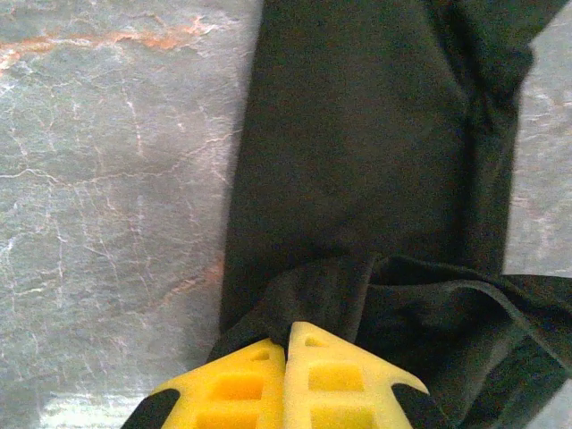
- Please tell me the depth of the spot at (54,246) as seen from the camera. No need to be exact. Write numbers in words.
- fourteen centimetres
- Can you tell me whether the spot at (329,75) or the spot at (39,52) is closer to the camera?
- the spot at (39,52)
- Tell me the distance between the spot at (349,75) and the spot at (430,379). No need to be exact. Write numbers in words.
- fourteen centimetres
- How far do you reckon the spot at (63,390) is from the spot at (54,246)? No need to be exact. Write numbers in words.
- six centimetres
